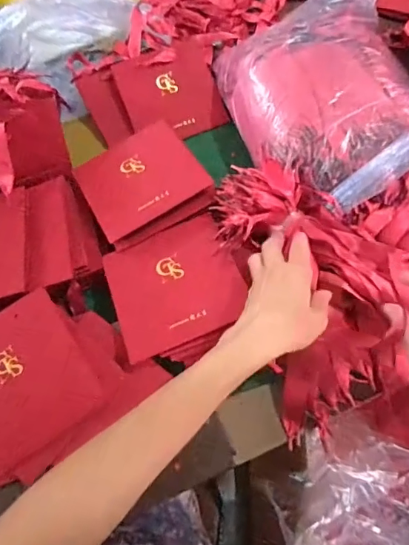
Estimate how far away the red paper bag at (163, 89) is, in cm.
68.1
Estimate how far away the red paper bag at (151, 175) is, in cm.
55.8
